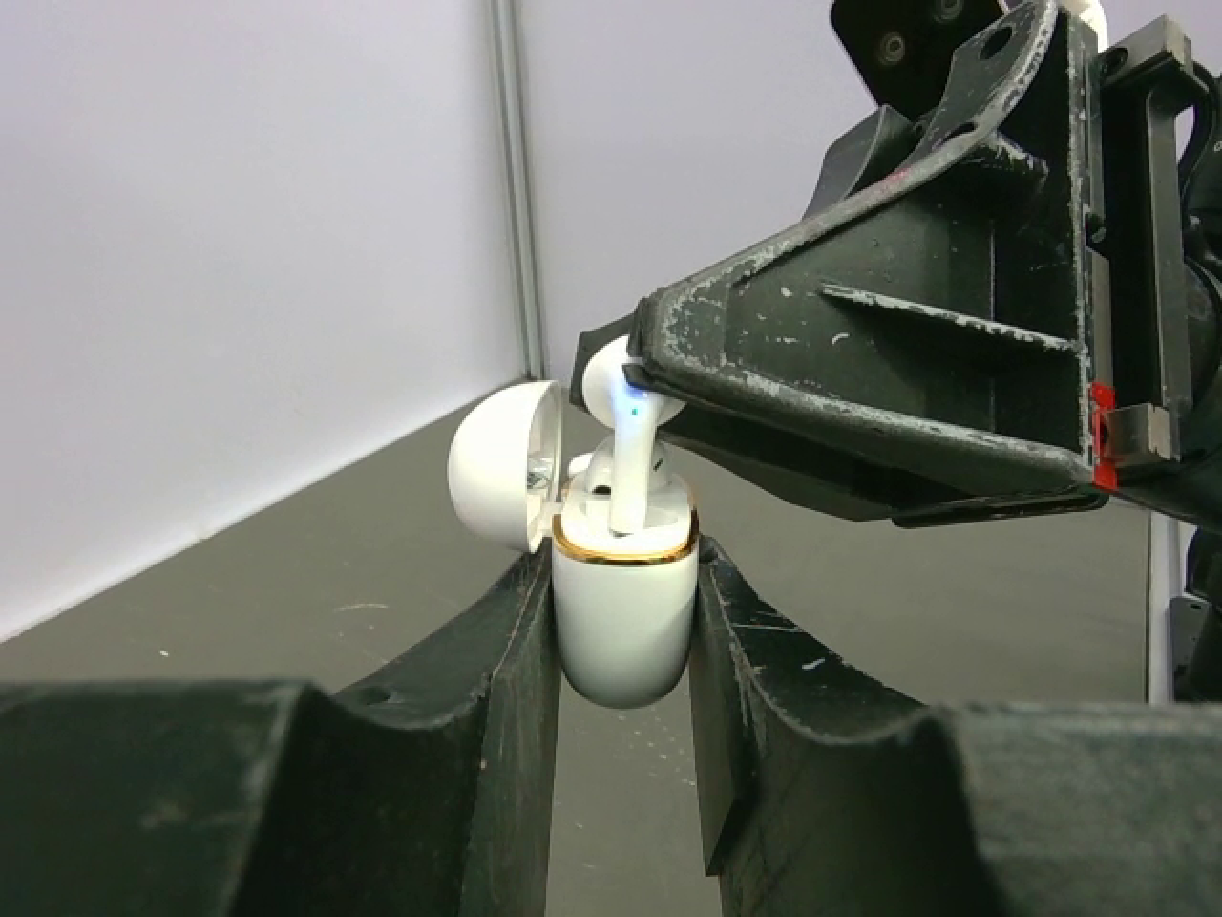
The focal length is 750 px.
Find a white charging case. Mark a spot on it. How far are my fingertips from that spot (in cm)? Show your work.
Where the fingertips would meet: pixel (625, 555), depth ≈ 14.9 cm
White charging case: pixel (621, 591), depth ≈ 10.5 cm
Ahead = object depth − fingertip depth = 10.5 − 14.9 = -4.4 cm
Right of the fingertips ≈ -0.1 cm
Down from the fingertips ≈ -0.1 cm
Straight-line distance = √(ahead² + right² + down²) = √((-4.4)² + (-0.1)² + (-0.1)²) = 4.4 cm
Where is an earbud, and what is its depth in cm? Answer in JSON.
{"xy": [634, 411], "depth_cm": 11.0}
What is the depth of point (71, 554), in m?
0.60
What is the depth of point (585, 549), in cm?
10.6
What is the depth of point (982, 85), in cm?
14.7
